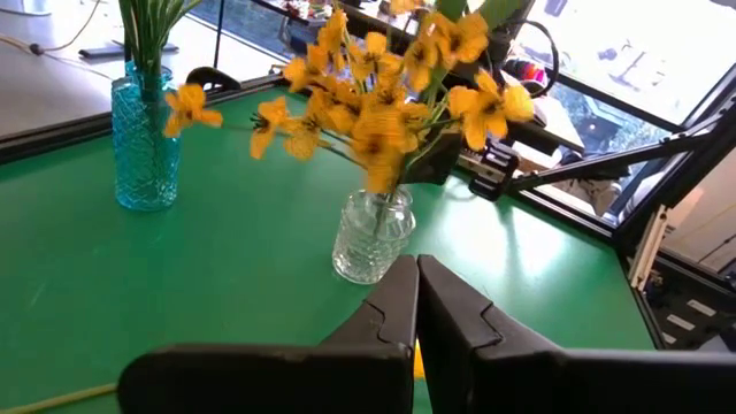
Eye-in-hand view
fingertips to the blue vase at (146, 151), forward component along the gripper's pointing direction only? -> 23.8 cm
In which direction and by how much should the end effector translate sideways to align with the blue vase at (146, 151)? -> Left by 21.6 cm
